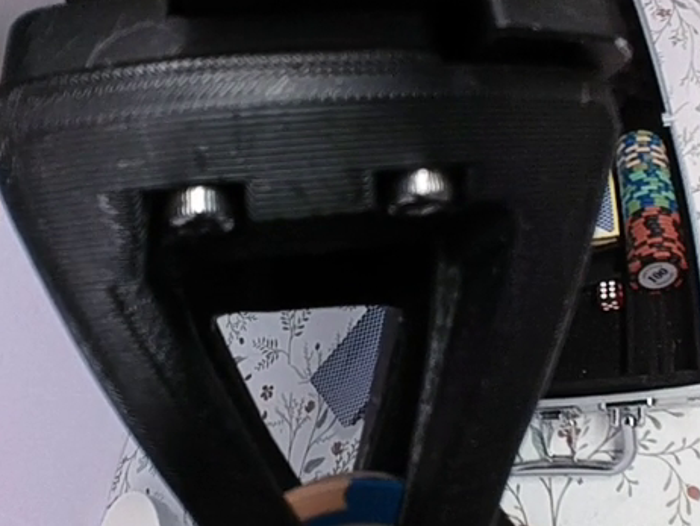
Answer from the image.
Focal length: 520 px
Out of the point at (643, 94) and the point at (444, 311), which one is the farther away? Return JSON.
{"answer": "point at (643, 94)"}
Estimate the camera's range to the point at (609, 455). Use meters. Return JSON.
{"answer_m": 0.273}
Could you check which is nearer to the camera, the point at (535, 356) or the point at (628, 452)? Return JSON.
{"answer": "point at (535, 356)"}
